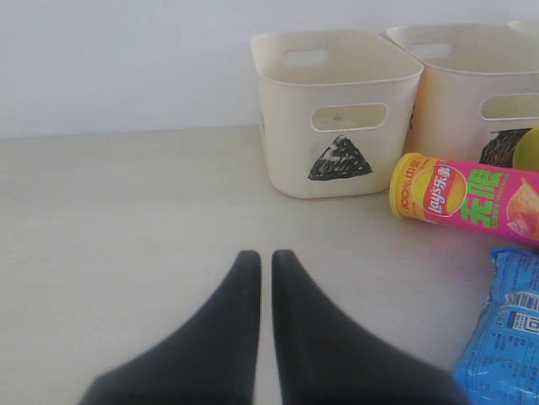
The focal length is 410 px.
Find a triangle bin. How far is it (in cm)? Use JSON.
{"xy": [291, 160], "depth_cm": 46.2}
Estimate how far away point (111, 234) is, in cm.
44.7
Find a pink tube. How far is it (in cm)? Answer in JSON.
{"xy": [466, 196], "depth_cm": 34.6}
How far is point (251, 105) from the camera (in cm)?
67.7
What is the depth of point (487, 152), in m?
0.461
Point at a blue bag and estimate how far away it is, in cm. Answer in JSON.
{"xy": [506, 338], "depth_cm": 25.3}
